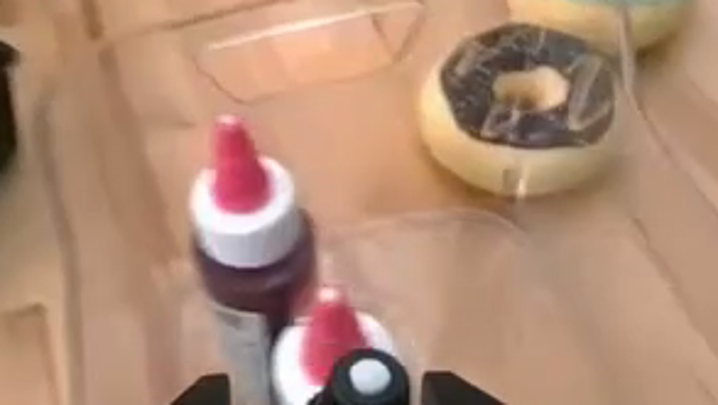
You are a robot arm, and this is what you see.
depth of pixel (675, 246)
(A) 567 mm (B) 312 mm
B
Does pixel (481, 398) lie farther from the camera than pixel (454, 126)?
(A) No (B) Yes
A
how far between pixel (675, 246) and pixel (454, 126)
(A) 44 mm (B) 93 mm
B
